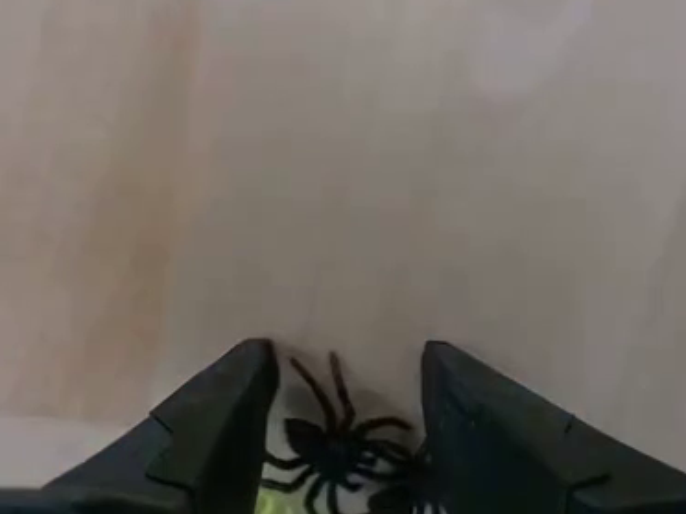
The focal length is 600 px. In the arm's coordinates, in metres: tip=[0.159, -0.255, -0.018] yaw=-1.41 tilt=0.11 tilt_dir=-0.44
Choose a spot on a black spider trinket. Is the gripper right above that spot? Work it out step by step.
Black spider trinket: pixel (345, 457)
Spot straight below the gripper: (350, 372)
Offset right in the picture ≈ -0.001 m
Offset up in the picture ≈ -0.016 m
Picture right, in the arm's axes = (cos(yaw), sin(yaw)) = (cos(-1.41), sin(-1.41)) = (0.160, -0.987)
Picture up, in the arm's axes = (-sin(yaw), cos(yaw)) = (0.987, 0.160)
Move = offset right × picture right + offset up × picture up = -0.001 × (0.160, -0.987) + (-0.016) × (0.987, 0.160) = (-0.016, -0.002) m
Target = tip + move = (0.159, -0.255) + (-0.016, -0.002) = (0.143, -0.257) m
Length of the move = √((-0.016)² + (-0.002)²) = 0.016 m
Lined up (within 0.02 m)? 0.016 < 0.02, so yes
